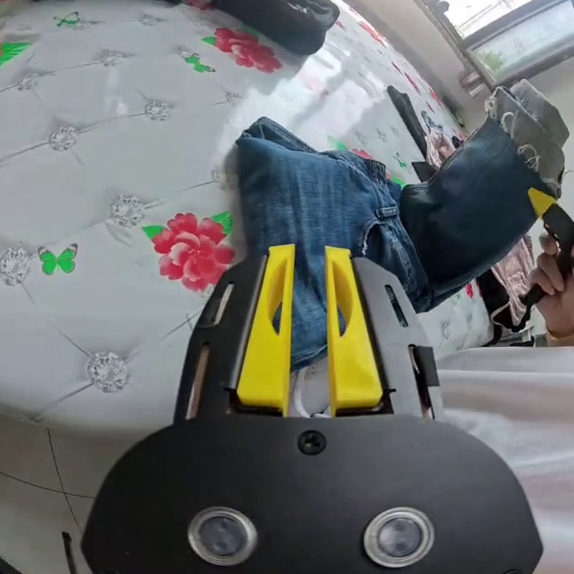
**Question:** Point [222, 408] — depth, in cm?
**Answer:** 6.5

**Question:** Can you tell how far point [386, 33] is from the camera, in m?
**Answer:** 1.163

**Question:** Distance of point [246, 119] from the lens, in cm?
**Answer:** 33.5

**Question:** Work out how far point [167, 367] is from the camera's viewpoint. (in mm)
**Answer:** 222

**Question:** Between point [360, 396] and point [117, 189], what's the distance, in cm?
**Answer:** 28.7

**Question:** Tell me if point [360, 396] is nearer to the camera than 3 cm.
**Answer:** no

